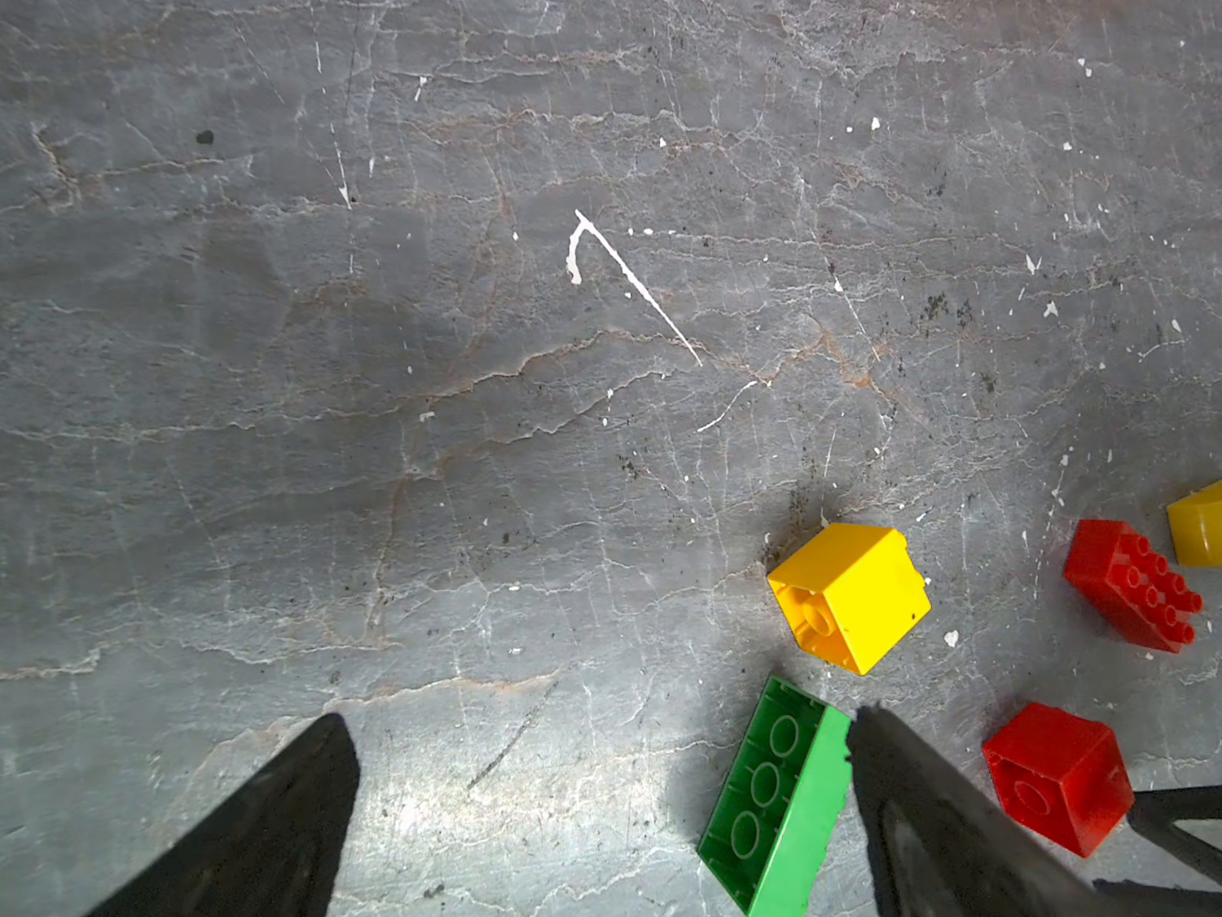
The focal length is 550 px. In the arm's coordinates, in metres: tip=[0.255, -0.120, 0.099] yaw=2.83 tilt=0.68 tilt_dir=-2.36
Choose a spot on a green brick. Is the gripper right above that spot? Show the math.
Green brick: at (784, 796)
Spot straight below the gripper: (512, 643)
Gap right in the image ~ 0.085 m
Gap up in the image ~ -0.048 m
Image right, in the arm's axes = (cos(yaw), sin(yaw)) = (cos(2.83), sin(2.83)) = (-0.952, 0.307)
Image up, in the arm's axes = (-sin(yaw), cos(yaw)) = (-0.307, -0.952)
Move = gap right * image right + gap up * image up = 0.085 * (-0.952, 0.307) + (-0.048) * (-0.307, -0.952) = (-0.066, 0.072) m
Goal = tip + move = (0.255, -0.120) + (-0.066, 0.072) = (0.189, -0.048) m
Distance to move = sqrt((-0.066)**2 + 0.072**2) = 0.098 m
Lined up (within 0.02 m)? 0.098 >= 0.02, so no
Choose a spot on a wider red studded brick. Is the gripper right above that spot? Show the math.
Wider red studded brick: at (1115, 569)
Spot straight below the gripper: (512, 643)
Gap right in the image ~ 0.278 m
Gap up in the image ~ 0.012 m
Image right, in the arm's axes = (cos(yaw), sin(yaw)) = (cos(2.83), sin(2.83)) = (-0.952, 0.307)
Image up, in the arm's axes = (-sin(yaw), cos(yaw)) = (-0.307, -0.952)
Move = gap right * image right + gap up * image up = 0.278 * (-0.952, 0.307) + 0.012 * (-0.307, -0.952) = (-0.268, 0.074) m
Goal = tip + move = (0.255, -0.120) + (-0.268, 0.074) = (-0.013, -0.046) m
Distance to move = sqrt((-0.268)**2 + 0.074**2) = 0.278 m
Lined up (within 0.02 m)? 0.278 >= 0.02, so no
